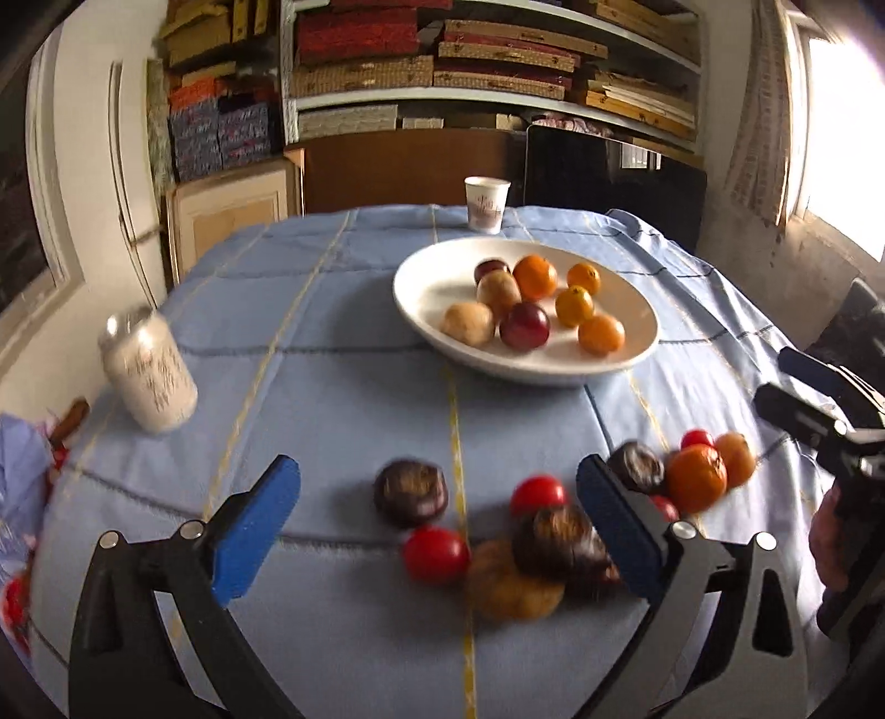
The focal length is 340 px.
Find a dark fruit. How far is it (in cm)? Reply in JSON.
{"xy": [411, 493], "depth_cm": 16.8}
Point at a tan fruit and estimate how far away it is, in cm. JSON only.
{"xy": [515, 587], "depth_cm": 11.8}
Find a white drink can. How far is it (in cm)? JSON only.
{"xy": [150, 371], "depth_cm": 17.5}
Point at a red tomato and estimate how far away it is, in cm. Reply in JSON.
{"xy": [436, 555], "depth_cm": 13.8}
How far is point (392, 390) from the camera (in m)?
0.25
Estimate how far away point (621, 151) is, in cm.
104.3
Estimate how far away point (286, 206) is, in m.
1.11
